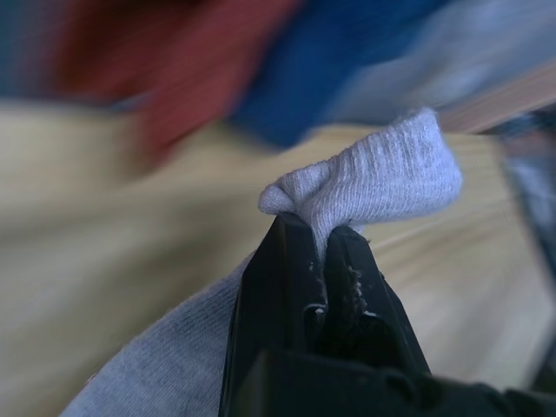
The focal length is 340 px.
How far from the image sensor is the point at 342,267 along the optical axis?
0.231 ft

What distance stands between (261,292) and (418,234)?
0.786ft

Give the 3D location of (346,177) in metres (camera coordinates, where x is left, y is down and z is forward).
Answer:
(-0.018, -0.008, 0.086)

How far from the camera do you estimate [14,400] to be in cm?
11.5

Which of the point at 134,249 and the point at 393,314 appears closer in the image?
the point at 393,314

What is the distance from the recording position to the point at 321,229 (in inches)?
3.19

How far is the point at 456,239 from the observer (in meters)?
0.302

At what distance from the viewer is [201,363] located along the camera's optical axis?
85 millimetres

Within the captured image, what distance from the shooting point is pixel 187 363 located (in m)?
0.085

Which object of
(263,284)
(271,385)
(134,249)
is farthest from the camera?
(134,249)

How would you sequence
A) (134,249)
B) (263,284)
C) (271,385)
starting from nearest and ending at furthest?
(271,385), (263,284), (134,249)

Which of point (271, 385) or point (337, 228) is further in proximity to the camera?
point (337, 228)

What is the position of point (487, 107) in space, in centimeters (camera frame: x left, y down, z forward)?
(-28.5, -13.6, 45.3)

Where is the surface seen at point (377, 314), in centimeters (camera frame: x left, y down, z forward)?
(-1.8, 1.9, 6.1)

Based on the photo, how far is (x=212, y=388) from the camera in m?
0.085

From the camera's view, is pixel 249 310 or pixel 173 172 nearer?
pixel 249 310

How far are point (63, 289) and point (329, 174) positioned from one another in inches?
4.57

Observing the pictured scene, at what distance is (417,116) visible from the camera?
0.089m

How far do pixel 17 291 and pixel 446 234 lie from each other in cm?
29.7

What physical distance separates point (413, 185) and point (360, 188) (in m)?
0.013

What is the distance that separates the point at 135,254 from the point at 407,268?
18.7 cm

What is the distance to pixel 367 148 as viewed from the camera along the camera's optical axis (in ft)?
0.289
